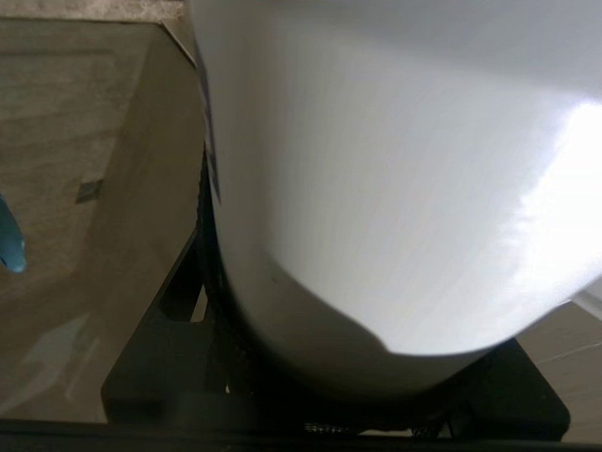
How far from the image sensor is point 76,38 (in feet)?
2.089

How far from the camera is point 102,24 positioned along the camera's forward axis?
0.643 meters

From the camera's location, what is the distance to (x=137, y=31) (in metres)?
0.697

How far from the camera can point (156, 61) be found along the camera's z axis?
733 mm
